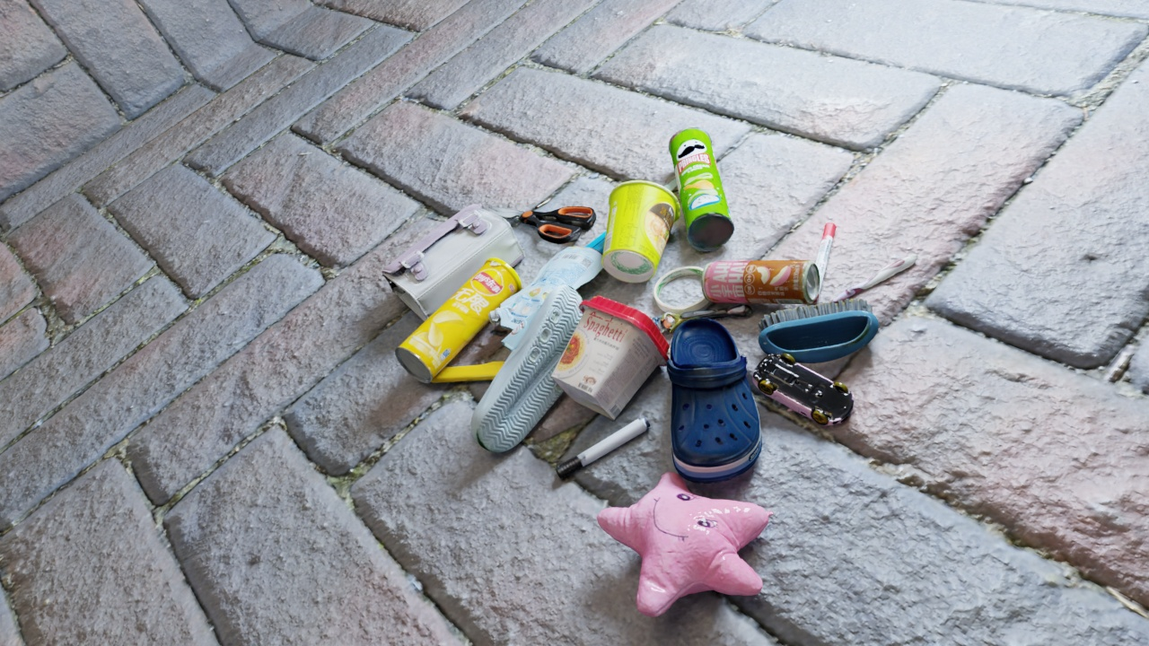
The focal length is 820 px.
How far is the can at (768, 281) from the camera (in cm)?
109.1
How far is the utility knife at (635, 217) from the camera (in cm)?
132.0
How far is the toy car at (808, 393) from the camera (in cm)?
97.6
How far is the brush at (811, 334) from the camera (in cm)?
101.0
